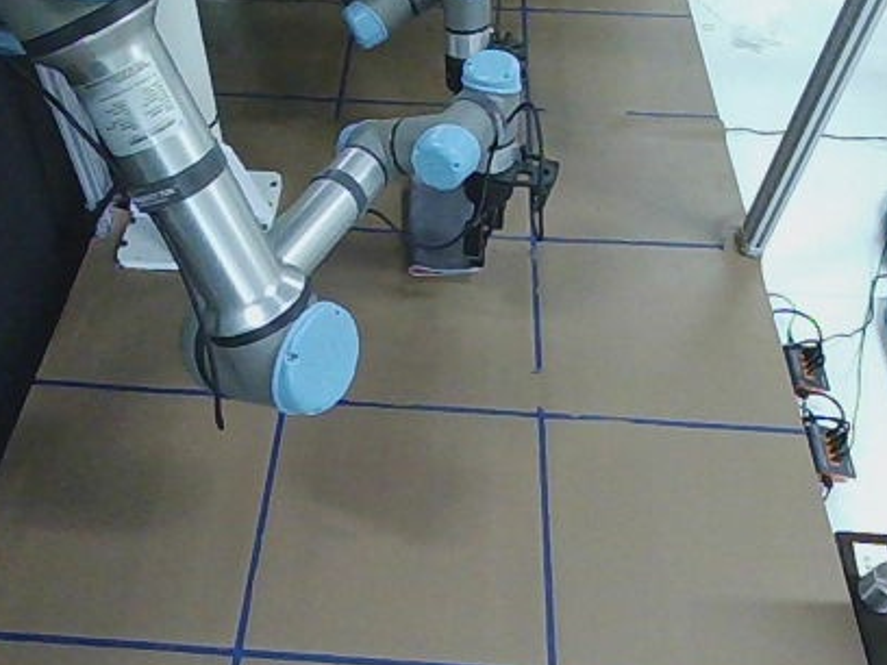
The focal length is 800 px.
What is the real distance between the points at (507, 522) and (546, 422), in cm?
19.1
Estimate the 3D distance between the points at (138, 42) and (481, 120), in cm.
50.7
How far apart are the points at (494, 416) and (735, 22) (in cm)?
153.5
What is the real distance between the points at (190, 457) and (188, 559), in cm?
16.7
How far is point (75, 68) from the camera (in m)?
0.621
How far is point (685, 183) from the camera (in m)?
1.565
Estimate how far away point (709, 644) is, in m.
1.030
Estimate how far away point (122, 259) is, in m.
1.423
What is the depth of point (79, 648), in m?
1.028
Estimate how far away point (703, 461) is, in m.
1.195
